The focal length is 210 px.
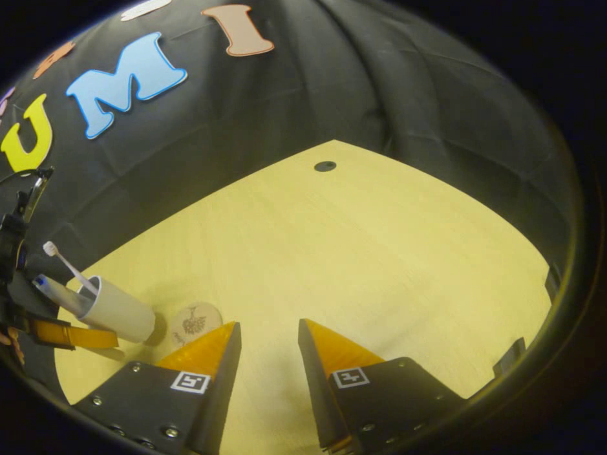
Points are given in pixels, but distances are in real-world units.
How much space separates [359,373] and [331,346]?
0.033 metres

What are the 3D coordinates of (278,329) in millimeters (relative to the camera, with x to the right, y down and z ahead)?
(-22, 121, 200)

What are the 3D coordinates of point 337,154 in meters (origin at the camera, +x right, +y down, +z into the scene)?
(0.092, -0.211, 0.511)

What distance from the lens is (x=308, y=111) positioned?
0.519 metres

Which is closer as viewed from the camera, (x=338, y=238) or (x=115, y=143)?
(x=338, y=238)

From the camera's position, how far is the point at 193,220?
0.437 meters

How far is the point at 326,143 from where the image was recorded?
1.959 feet

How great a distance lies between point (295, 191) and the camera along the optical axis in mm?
413

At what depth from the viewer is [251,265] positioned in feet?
0.937

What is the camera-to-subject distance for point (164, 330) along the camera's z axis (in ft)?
0.686

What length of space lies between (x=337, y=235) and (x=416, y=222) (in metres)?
0.120

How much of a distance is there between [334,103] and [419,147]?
0.277m

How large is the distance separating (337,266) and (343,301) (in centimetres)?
5.3

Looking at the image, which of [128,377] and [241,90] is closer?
[128,377]

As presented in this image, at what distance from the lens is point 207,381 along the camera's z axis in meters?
0.056

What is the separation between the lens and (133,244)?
0.427 m

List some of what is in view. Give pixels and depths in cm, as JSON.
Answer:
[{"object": "tabletop", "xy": [326, 165], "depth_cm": 47.2}, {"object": "cup", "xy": [119, 313], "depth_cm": 14.1}]

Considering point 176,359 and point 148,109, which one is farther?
point 148,109
